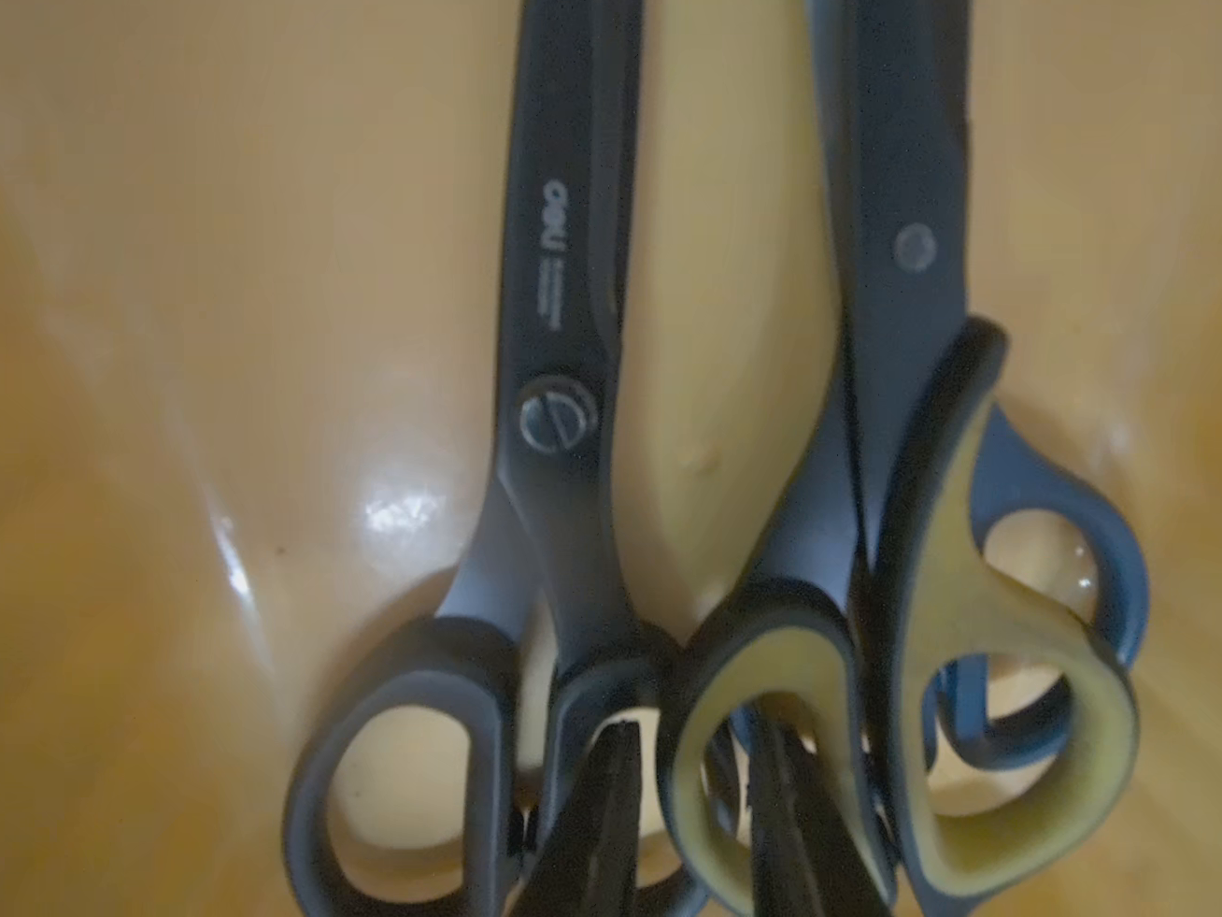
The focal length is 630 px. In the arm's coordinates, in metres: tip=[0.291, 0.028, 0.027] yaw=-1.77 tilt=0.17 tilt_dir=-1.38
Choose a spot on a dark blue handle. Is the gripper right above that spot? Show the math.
Dark blue handle: at (1083, 513)
Spot straight below the gripper: (707, 731)
Gap right in the image ≈ 0.059 m
Gap up in the image ≈ 0.028 m
Image right, in the arm's axes = (cos(yaw), sin(yaw)) = (cos(-1.77), sin(-1.77)) = (-0.198, -0.980)
Image up, in the arm's axes = (-sin(yaw), cos(yaw)) = (0.980, -0.198)
Move = gap right × image right + gap up × image up = 0.059 × (-0.198, -0.980) + 0.028 × (0.980, -0.198) = (0.016, -0.063) m
Target = tip + move = (0.291, 0.028) + (0.016, -0.063) = (0.307, -0.035) m
Distance to move = √(0.016² + (-0.063)²) = 0.065 m
Lined up (within 0.02 m)? 0.065 ≥ 0.02, so no
